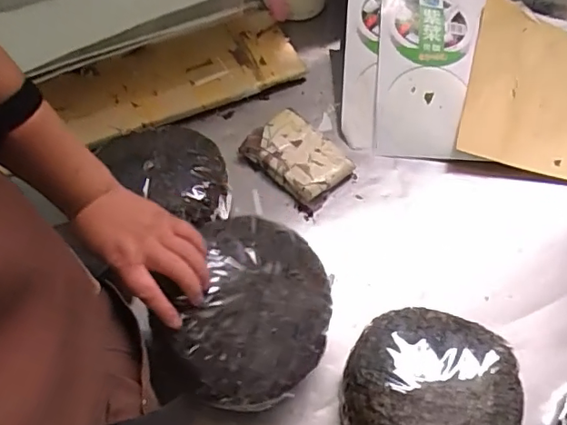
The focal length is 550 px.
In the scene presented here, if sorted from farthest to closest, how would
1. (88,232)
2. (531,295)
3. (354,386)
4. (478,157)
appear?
(478,157) → (531,295) → (354,386) → (88,232)

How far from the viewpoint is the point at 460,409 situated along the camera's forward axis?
1.817 ft

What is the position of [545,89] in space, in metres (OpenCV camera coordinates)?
(0.415, -0.195, 0.847)

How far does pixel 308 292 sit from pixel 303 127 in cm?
31.3

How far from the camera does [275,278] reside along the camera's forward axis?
0.574m

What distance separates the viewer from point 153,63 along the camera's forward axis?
2.951 ft

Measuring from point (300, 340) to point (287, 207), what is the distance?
0.255 meters

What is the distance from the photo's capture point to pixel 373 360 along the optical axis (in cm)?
59.2

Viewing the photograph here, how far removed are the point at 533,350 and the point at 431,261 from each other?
17.1 centimetres

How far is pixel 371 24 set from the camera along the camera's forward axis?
0.841 metres

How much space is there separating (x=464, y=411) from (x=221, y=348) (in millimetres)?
257

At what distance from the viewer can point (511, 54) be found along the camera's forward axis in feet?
2.786

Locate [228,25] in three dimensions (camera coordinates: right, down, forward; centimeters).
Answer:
(-9.1, -31.1, 91.9)

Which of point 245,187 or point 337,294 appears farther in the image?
point 245,187

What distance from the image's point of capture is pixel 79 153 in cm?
50.8

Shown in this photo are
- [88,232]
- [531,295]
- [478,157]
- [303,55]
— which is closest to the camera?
[88,232]

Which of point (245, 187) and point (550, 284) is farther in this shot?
point (245, 187)

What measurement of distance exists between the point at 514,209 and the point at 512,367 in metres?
0.277

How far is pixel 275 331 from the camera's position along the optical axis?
0.553 metres

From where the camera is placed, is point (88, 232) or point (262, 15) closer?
point (88, 232)

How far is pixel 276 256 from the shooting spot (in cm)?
59.1

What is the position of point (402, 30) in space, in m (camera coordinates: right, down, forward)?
(0.186, -0.284, 0.846)

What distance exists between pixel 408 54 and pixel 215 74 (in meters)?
0.302
